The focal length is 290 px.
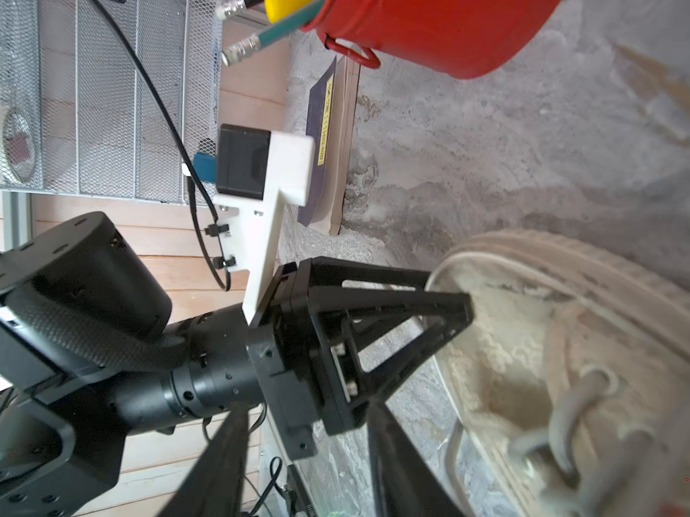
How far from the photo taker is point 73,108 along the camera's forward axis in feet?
1.198

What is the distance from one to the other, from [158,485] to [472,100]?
0.888 meters

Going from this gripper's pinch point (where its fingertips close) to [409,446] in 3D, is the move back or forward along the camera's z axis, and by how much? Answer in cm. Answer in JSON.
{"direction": "back", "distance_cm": 1.8}

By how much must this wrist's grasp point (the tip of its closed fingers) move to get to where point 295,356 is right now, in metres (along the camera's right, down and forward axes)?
(-0.012, -0.007, 0.038)

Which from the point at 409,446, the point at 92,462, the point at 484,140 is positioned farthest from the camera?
the point at 484,140

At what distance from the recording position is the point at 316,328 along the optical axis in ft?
0.432

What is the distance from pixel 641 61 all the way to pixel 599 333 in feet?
0.355

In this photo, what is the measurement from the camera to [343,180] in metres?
0.344

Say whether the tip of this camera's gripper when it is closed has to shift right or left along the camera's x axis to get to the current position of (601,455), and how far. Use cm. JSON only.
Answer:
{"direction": "right", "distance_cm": 8.3}

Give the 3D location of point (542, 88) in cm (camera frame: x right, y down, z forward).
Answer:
(10.1, -8.3, 16.4)

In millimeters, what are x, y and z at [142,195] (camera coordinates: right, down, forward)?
(-321, -92, 418)

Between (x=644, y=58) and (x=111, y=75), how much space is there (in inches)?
21.42

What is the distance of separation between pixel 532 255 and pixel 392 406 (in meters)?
0.191

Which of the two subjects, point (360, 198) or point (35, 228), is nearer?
point (360, 198)

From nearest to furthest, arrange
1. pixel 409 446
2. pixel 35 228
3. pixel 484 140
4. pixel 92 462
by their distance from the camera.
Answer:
pixel 409 446, pixel 92 462, pixel 484 140, pixel 35 228

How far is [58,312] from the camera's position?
10.4 centimetres

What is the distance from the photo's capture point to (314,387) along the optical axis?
5.25 inches

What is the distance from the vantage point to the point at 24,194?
0.405 meters

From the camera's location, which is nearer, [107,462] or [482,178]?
[107,462]

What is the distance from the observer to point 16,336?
0.106 metres

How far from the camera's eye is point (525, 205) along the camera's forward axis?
6.74 inches

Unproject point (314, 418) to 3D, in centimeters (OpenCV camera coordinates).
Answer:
(-1.5, 6.8, 13.3)

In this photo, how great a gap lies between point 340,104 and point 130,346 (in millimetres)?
303

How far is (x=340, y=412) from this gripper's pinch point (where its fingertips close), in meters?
0.050

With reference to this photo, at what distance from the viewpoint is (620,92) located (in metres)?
0.138

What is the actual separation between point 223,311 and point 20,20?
500 mm

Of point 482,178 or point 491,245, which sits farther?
point 482,178
